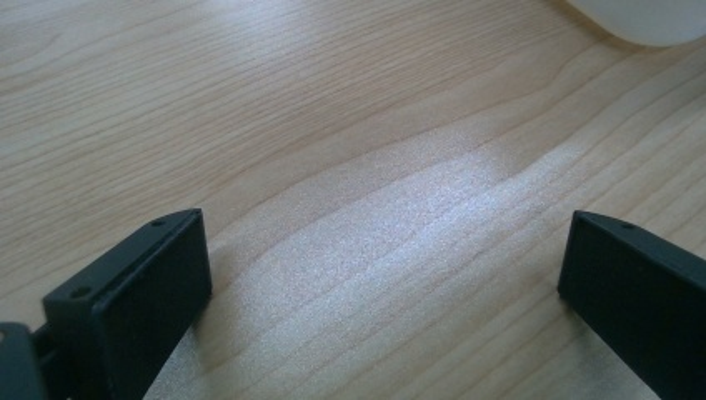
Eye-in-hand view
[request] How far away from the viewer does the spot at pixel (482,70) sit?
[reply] roughly 13.1 cm
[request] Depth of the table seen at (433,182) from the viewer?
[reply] roughly 11.1 cm
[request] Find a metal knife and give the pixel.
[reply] no metal knife in this image
